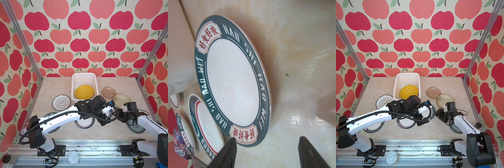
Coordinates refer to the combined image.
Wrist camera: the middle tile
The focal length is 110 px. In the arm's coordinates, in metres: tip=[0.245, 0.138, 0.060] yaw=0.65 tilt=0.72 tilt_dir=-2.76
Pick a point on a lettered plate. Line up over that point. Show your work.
Lettered plate: pixel (233, 79)
Going straight down, the gripper lands at: (291, 117)
Error right in the picture ≈ -0.093 m
Error up in the picture ≈ 0.026 m
Picture right, in the arm's axes = (cos(yaw), sin(yaw)) = (cos(0.65), sin(0.65)) = (0.796, 0.605)
Picture up, in the arm's axes = (-sin(yaw), cos(yaw)) = (-0.605, 0.796)
Move = error right · picture right + error up · picture up = -0.093 · (0.796, 0.605) + 0.026 · (-0.605, 0.796) = (-0.090, -0.036) m
Goal = tip + move = (0.245, 0.138) + (-0.090, -0.036) = (0.155, 0.102) m
Length of the move = √((-0.090)² + (-0.036)²) = 0.097 m
Lined up before the move (within 0.02 m)? 0.097 ≥ 0.02, so no
